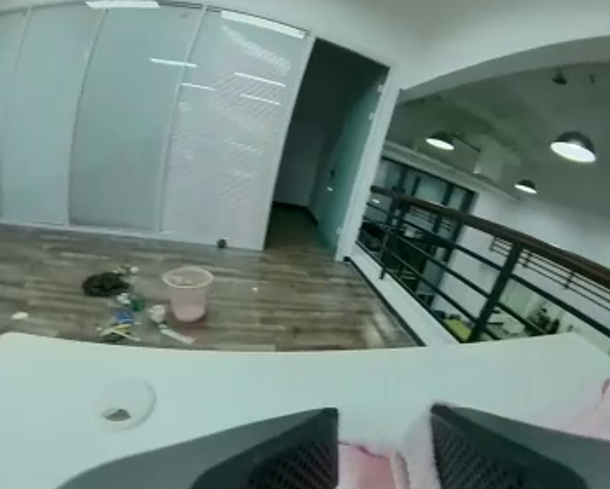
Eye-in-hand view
Operator: Could you estimate how far the point at (259,184) is from the camera, in m? No need to be exact.
Robot: roughly 2.91 metres
Operator: What is the distance between the camera and the point at (259,122), in m? No need to be exact.
Robot: roughly 2.72 metres
Operator: 0.1 metres — is the point at (487,437) closer than that to the camera? Reply YES or NO.
Robot: YES
Operator: Tell me: the point at (316,444) or the point at (231,422), which is nearer the camera?
Robot: the point at (316,444)
Operator: Estimate depth: the point at (167,179). Report lengths in m. No need to be exact.
Robot: roughly 2.63 metres
Operator: From this vantage point, how far off is the point at (532,434), in m? No need to be exact.
Robot: roughly 0.04 metres
